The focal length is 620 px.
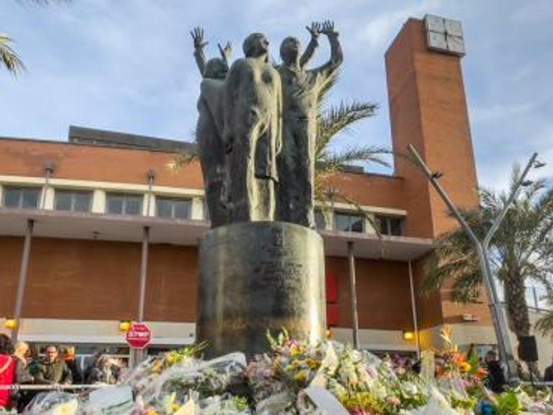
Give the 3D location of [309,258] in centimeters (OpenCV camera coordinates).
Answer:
(25, 39, 472)

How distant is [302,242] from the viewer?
15.5 feet

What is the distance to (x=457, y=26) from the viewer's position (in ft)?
99.8

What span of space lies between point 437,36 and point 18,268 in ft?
69.3

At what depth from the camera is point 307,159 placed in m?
5.62

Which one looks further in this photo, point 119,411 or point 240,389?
point 240,389

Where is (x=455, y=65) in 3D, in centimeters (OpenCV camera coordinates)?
(847, -673, 2943)

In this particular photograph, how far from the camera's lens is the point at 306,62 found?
6.21m

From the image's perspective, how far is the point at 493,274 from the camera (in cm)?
1954

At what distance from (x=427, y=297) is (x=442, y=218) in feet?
11.0

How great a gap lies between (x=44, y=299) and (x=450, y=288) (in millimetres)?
14849

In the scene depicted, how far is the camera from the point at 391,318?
25332 millimetres

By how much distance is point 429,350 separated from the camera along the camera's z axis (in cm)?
298

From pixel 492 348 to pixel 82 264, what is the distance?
15358 mm

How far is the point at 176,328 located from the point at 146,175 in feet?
20.5

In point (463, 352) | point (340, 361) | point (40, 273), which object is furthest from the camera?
point (40, 273)

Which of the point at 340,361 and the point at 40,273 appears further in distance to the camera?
the point at 40,273

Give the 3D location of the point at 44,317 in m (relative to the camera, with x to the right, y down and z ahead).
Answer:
(-8.01, 3.79, 21.32)

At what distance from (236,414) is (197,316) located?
8.08ft

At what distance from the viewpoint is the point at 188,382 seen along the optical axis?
2711 millimetres

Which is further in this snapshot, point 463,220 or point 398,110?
point 398,110

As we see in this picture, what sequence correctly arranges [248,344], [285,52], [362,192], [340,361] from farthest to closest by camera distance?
[362,192] → [285,52] → [248,344] → [340,361]

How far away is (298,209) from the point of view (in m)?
5.52
